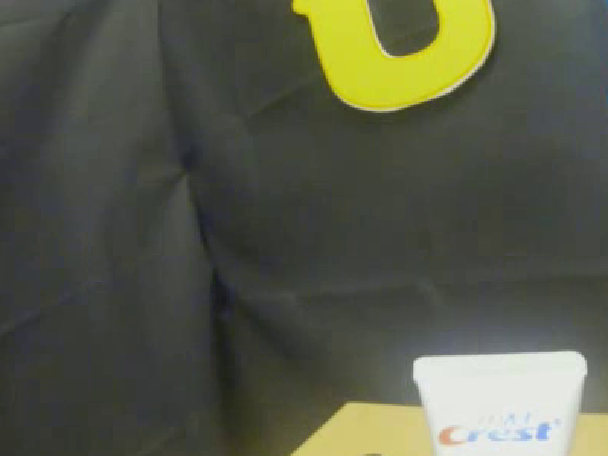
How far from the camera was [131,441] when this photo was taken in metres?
0.826

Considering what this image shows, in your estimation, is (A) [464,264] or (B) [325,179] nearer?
(A) [464,264]

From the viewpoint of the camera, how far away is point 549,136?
0.484m

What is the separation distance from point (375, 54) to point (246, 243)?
43.6 centimetres

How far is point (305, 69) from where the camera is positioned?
732mm

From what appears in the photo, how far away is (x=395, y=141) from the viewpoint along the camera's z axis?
0.639 m

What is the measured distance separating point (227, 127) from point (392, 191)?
15.04 inches

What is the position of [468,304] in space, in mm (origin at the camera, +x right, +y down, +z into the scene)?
(213, 111, 601)

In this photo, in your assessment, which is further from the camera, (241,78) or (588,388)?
(241,78)

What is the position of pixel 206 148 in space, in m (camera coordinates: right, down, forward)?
(-0.197, -0.178, 0.934)

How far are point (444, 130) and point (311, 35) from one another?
29.5cm

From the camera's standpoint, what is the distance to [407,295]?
67.1 centimetres

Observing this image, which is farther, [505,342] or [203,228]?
[203,228]

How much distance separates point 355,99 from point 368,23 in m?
0.129

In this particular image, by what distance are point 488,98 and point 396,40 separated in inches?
6.70

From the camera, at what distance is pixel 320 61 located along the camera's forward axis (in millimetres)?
707

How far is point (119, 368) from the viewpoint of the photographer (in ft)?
2.795

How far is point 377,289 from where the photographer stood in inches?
27.95

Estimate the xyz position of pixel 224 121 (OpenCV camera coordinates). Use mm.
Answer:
(-158, -224, 885)

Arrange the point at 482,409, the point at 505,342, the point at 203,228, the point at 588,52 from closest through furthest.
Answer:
the point at 482,409 → the point at 588,52 → the point at 505,342 → the point at 203,228

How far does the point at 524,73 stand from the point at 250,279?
616 millimetres

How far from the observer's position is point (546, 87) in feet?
1.568

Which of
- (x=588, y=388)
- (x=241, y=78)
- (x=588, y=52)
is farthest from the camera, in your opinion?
(x=241, y=78)
